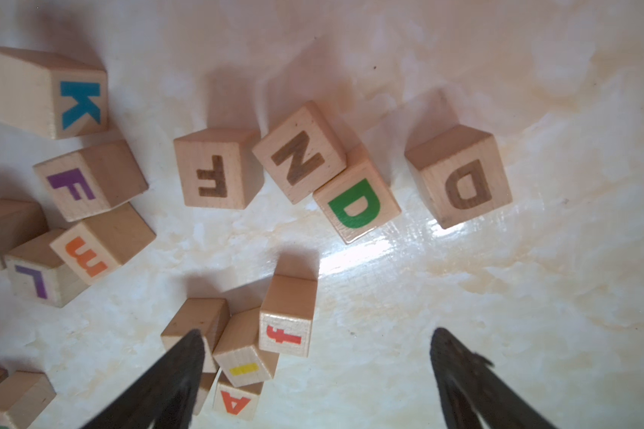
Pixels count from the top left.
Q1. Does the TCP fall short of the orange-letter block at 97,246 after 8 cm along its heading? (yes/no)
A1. No

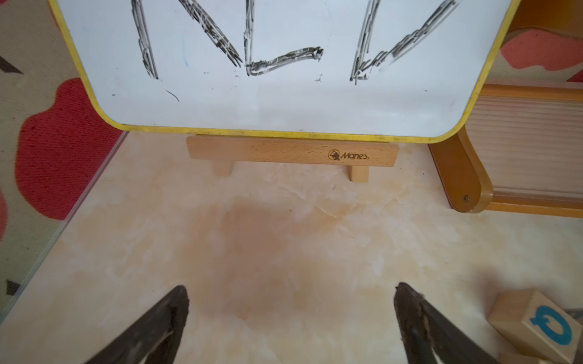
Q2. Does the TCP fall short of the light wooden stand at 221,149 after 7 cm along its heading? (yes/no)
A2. Yes

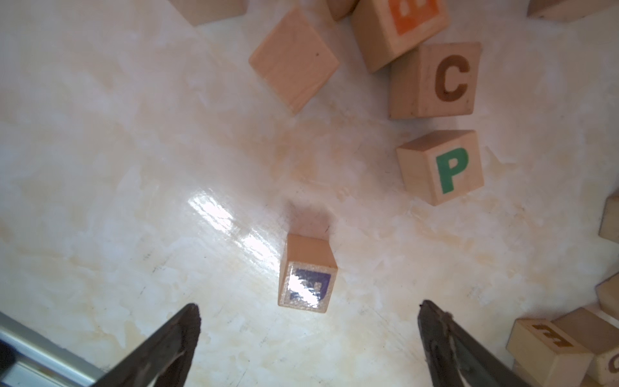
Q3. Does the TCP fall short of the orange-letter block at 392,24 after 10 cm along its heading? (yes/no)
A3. No

